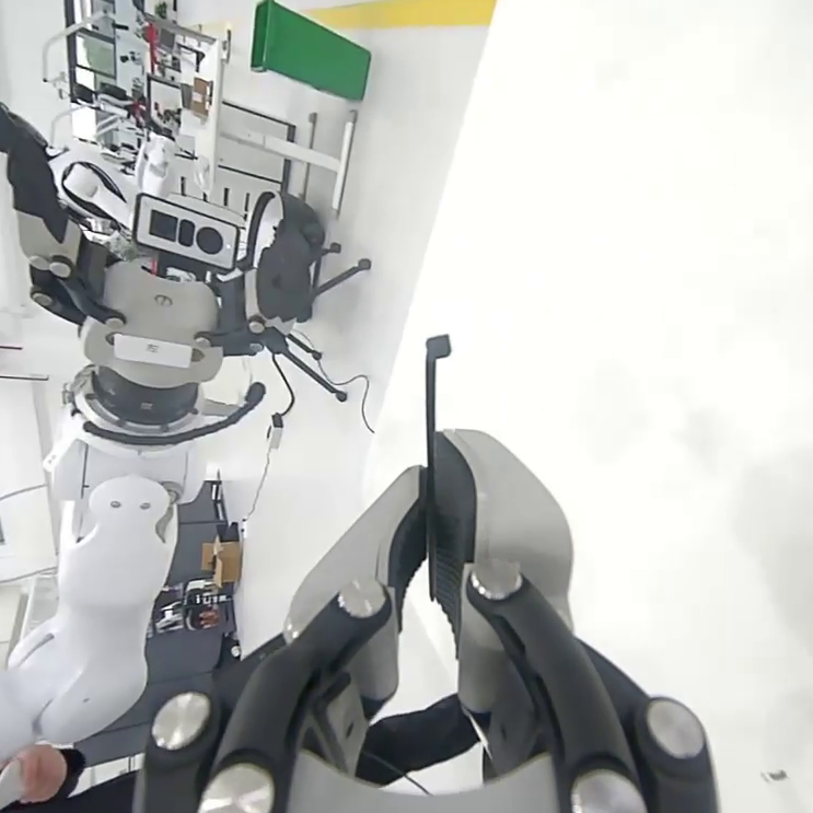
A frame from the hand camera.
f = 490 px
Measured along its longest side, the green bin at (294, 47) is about 48.0 cm.
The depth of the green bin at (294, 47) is 202.0 cm.
